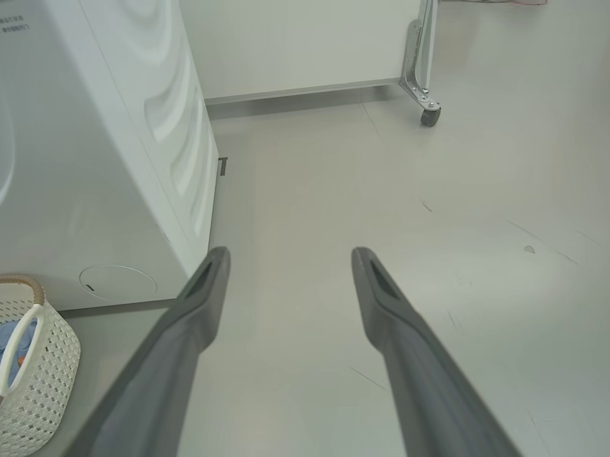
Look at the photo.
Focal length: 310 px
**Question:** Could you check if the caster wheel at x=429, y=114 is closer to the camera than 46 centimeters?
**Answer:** no

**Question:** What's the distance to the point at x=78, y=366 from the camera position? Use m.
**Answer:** Depth: 0.427 meters.

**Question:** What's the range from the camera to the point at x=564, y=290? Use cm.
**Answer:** Looks like 51.9 centimeters.

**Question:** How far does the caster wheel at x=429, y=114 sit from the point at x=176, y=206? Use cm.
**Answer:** 73.3 centimeters

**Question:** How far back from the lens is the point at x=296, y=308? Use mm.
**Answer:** Around 504 millimeters.

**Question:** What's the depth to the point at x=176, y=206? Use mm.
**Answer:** Maybe 431 millimeters.

